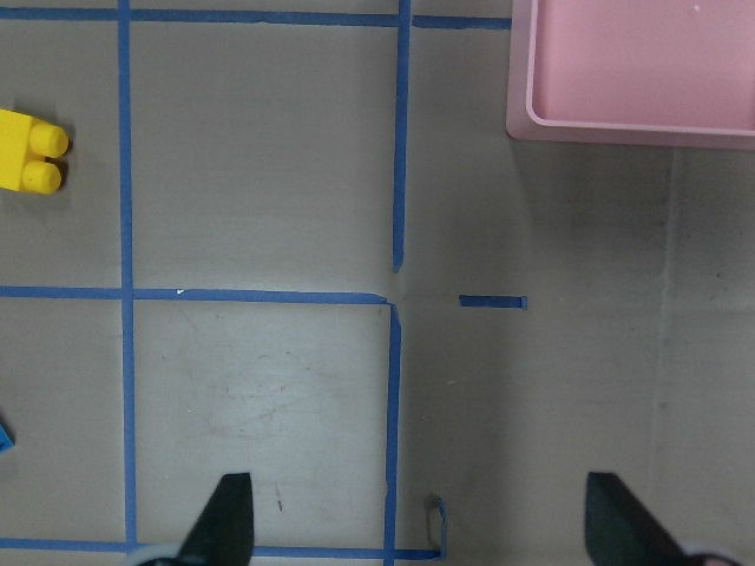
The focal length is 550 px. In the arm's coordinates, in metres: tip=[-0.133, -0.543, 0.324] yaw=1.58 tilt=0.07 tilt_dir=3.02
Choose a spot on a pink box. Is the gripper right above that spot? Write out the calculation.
Pink box: pixel (606, 71)
Going straight down, the gripper lands at: (394, 333)
Gap right in the picture ≈ 0.185 m
Gap up in the picture ≈ 0.223 m
Picture right, in the arm's axes = (cos(yaw), sin(yaw)) = (cos(1.58), sin(1.58)) = (-0.009, 1.000)
Picture up, in the arm's axes = (-sin(yaw), cos(yaw)) = (-1.000, -0.009)
Move = gap right × picture right + gap up × picture up = 0.185 × (-0.009, 1.000) + 0.223 × (-1.000, -0.009) = (-0.225, 0.183) m
Target = tip + move = (-0.133, -0.543) + (-0.225, 0.183) = (-0.358, -0.360) m
Length of the move = √((-0.225)² + 0.183²) = 0.290 m
Lined up (within 0.02 m)? 0.290 ≥ 0.02, so no
